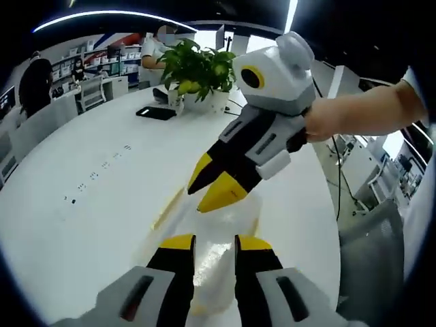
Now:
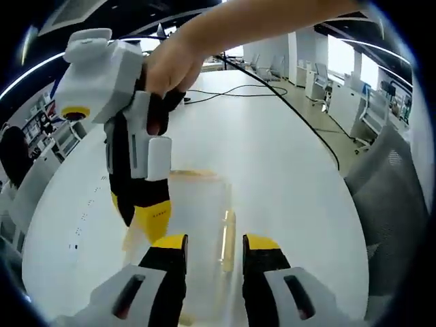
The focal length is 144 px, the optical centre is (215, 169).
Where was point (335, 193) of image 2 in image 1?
[330, 239]
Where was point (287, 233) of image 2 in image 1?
[286, 258]
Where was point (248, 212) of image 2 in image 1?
[261, 231]
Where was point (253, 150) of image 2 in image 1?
[276, 180]
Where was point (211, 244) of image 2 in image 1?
[223, 247]
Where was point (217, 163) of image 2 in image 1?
hidden
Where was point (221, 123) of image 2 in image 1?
hidden
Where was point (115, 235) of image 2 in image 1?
[126, 208]
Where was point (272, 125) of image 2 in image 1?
[296, 164]
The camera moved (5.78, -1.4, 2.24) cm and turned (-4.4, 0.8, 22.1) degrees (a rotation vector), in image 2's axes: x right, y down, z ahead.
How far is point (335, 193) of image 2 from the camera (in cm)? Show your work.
Match in image 1: (330, 239)
Lens distortion: too large to triangulate
Depth by eye ≈ 20.5 cm
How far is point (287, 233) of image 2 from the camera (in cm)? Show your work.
Match in image 1: (286, 258)
Lens distortion: too large to triangulate
Depth by eye ≈ 17.9 cm
